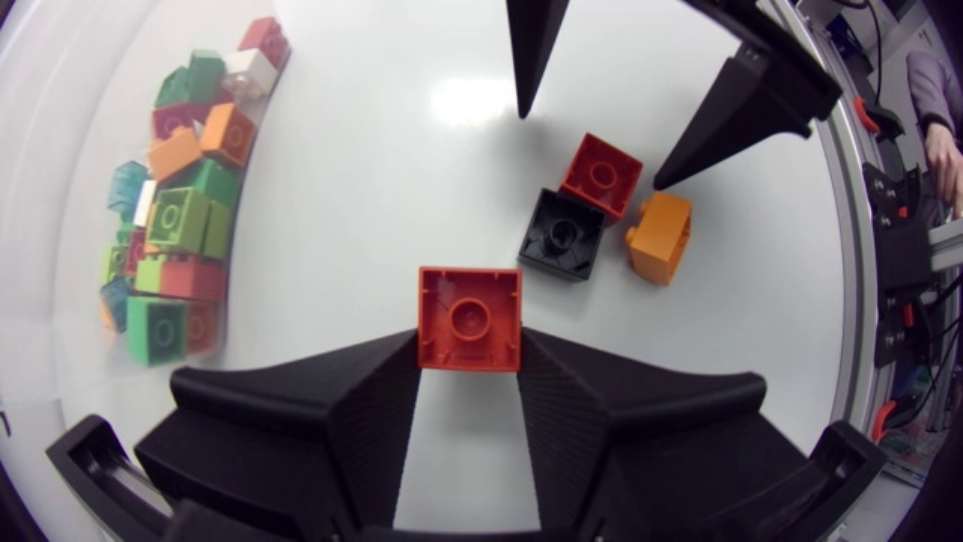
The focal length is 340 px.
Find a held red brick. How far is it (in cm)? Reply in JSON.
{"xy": [470, 319], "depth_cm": 10.0}
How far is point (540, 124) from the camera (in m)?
0.17
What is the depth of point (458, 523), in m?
0.14
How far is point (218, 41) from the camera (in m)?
0.12
